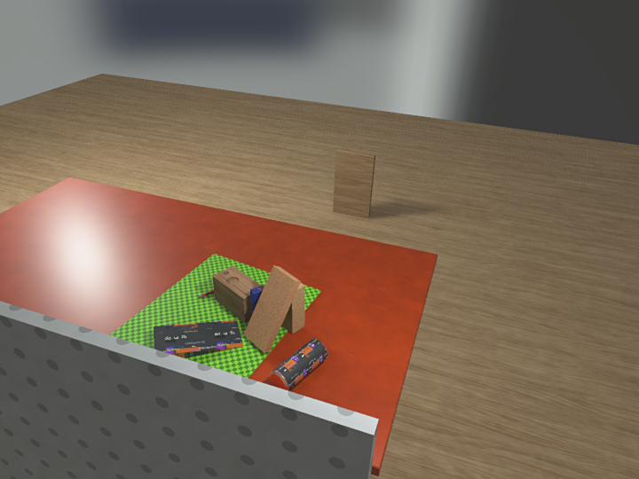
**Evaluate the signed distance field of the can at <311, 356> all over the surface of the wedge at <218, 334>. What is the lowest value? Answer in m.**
Around 0.12 meters.

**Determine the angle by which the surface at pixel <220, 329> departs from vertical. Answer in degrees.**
Around 82°.

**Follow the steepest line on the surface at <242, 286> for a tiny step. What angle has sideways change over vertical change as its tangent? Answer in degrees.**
Around 88°.

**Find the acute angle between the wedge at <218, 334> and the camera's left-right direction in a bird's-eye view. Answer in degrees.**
Around 17°.

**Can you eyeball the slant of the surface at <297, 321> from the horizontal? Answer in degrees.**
Around 90°.

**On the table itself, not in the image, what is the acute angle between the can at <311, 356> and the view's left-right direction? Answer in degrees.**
Around 50°.

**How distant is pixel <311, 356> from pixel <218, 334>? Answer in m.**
Around 0.24 meters.

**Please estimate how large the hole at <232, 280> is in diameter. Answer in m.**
Around 0.03 meters.

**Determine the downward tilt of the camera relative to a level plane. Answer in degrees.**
Around 32°.

